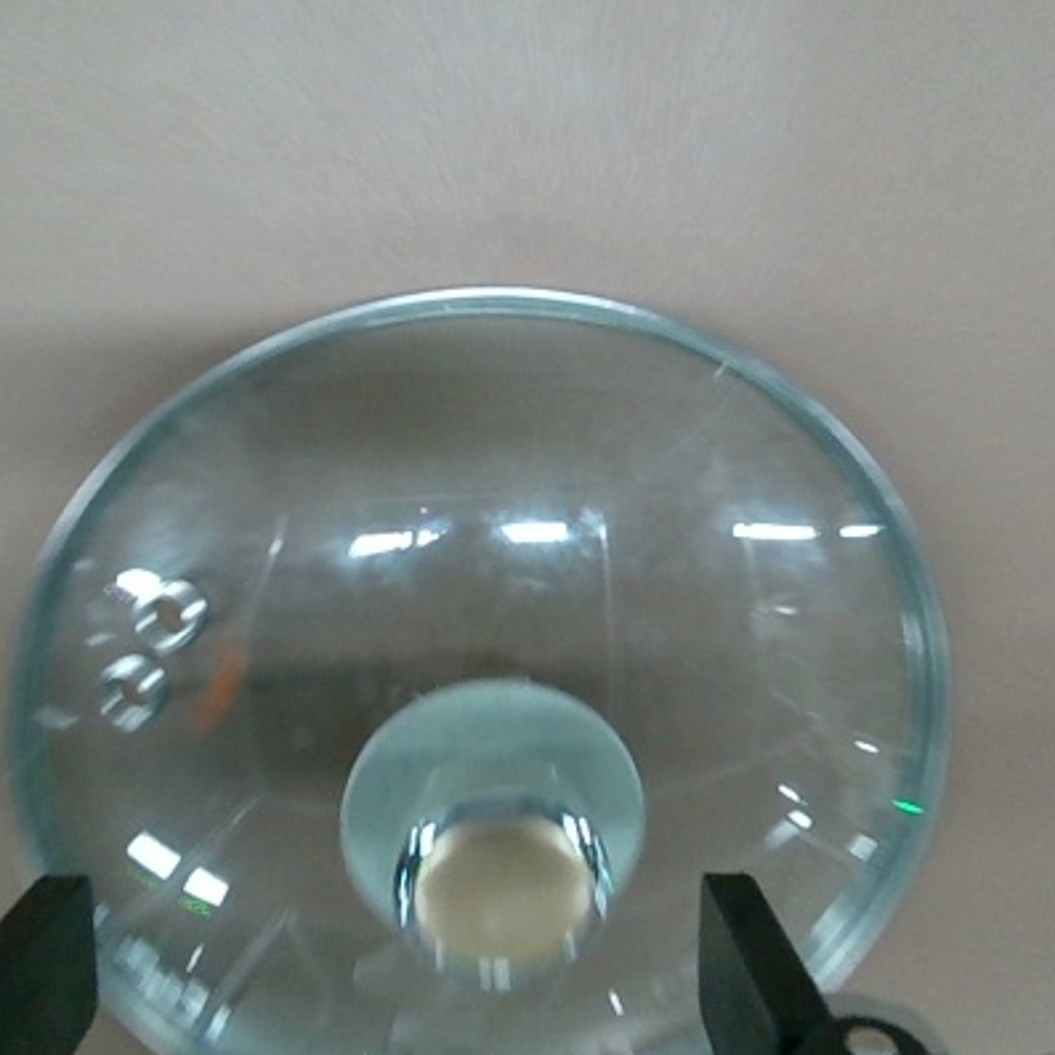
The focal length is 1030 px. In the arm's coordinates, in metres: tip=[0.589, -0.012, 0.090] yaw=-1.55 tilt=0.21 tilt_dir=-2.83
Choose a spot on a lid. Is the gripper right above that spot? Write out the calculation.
Lid: at (482, 686)
Spot straight below the gripper: (399, 640)
Error right in the image: about 0.020 m
Error up in the image: about -0.009 m
Image right, in the arm's axes = (cos(yaw), sin(yaw)) = (cos(-1.55), sin(-1.55)) = (0.021, -1.000)
Image up, in the arm's axes = (-sin(yaw), cos(yaw)) = (1.000, 0.021)
Move = error right * image right + error up * image up = 0.020 * (0.021, -1.000) + (-0.009) * (1.000, 0.021) = (-0.009, -0.020) m
New position = tip + move = (0.589, -0.012) + (-0.009, -0.020) = (0.580, -0.032) m
Length of the move = sqrt((-0.009)^2 + (-0.020)^2) = 0.022 m
Lined up (within 0.02 m)? 0.022 >= 0.02, so no
